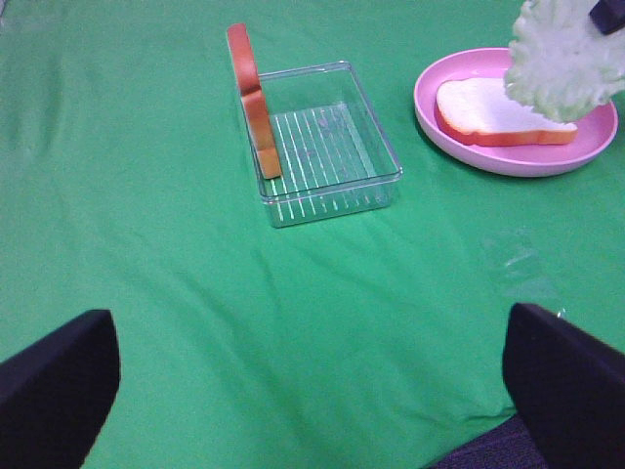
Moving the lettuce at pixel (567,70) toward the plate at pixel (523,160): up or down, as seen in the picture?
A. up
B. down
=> B.
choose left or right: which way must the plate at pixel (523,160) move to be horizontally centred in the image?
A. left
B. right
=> A.
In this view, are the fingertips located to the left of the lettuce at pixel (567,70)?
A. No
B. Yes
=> B.
